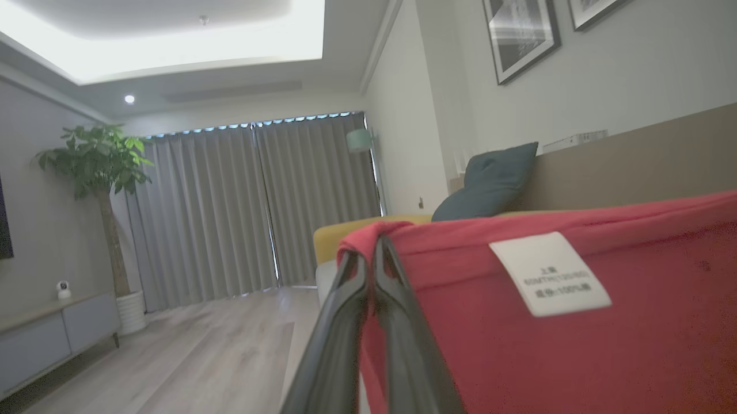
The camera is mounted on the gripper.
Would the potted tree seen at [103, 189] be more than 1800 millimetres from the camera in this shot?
Yes
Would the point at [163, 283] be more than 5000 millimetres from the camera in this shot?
No
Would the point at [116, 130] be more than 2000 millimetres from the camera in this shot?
Yes
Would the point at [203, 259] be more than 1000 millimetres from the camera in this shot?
Yes
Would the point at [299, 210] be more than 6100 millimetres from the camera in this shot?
No
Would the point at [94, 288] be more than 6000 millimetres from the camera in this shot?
No
